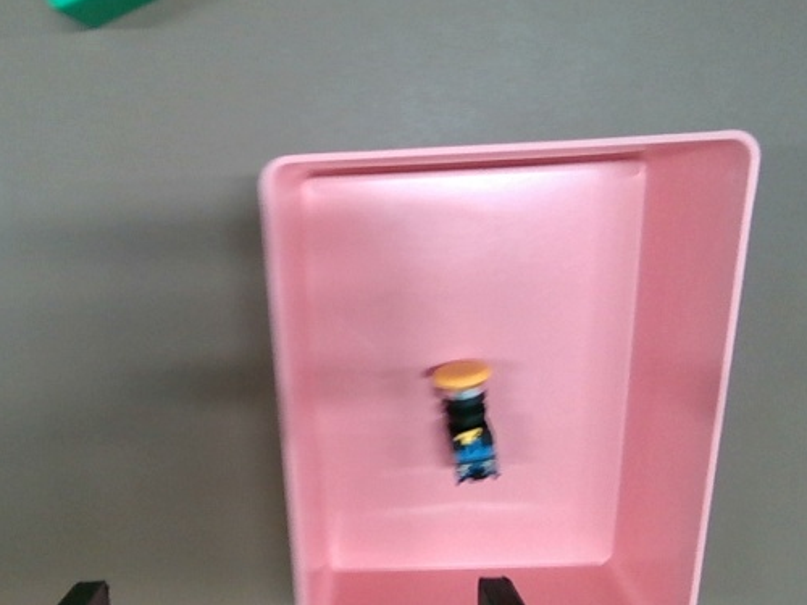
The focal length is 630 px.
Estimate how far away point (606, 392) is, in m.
0.440
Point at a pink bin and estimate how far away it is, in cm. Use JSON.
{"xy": [578, 267], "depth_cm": 41.3}
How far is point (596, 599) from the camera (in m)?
0.444
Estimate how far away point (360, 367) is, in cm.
44.0
